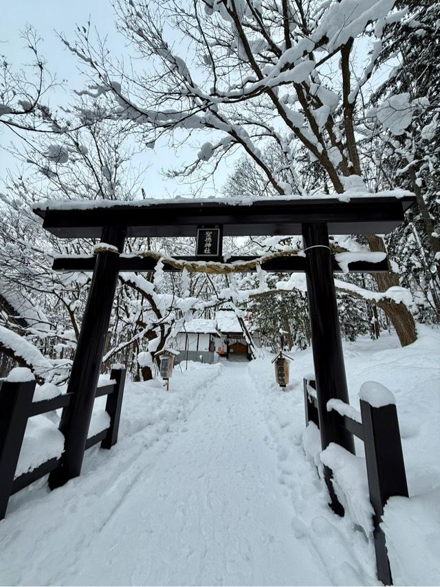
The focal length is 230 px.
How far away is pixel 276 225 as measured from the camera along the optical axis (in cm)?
339

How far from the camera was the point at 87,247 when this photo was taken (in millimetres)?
8383

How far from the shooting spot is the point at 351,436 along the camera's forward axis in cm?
246

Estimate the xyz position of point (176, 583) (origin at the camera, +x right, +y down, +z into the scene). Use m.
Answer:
(-0.29, 1.92, 1.52)

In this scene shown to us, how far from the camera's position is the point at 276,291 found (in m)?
6.72

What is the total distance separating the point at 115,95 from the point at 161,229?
296cm

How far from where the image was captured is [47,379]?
611 cm

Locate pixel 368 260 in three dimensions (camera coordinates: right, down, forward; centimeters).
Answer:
(212, -48, 329)

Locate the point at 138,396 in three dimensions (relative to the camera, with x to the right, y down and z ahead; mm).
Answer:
(-2010, 2553, 5680)

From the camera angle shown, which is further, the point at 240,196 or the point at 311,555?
the point at 240,196

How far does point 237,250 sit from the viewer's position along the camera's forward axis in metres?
11.2

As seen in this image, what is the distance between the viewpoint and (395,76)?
668cm

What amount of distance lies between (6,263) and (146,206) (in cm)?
596

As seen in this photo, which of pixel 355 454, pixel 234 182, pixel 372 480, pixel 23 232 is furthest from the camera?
pixel 234 182

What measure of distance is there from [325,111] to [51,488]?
716 cm

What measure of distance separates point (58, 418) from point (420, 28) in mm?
12434

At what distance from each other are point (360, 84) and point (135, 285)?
6.90 meters

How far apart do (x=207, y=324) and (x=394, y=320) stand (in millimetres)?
20236

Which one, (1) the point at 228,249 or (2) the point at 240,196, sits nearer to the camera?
(2) the point at 240,196

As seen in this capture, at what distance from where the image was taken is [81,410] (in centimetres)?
278

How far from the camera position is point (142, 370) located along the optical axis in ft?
27.8

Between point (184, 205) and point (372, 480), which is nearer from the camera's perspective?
point (372, 480)

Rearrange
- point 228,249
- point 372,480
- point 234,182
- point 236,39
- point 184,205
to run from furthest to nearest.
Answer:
point 228,249, point 234,182, point 236,39, point 184,205, point 372,480
